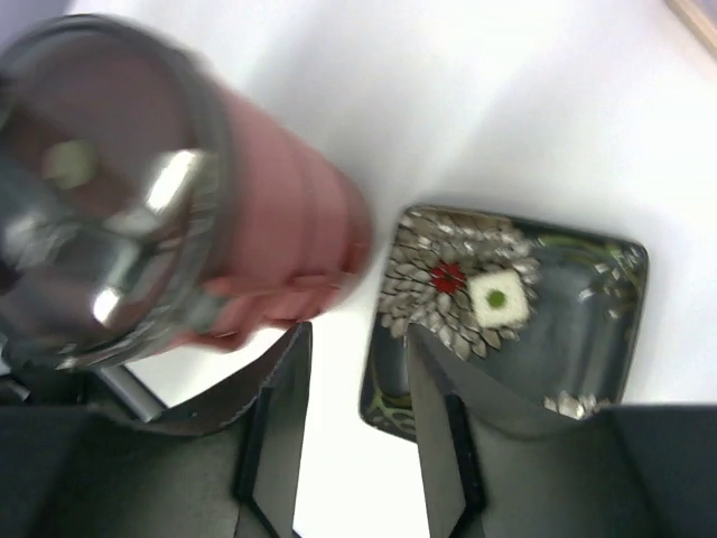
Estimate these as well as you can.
How much more forward travel do the fingers need to be level with the small white square? I need it in centimeters. A rough figure will do. Don't use digits.
twelve centimetres
In order to align with the small white square, should the arm translate left or right?
right
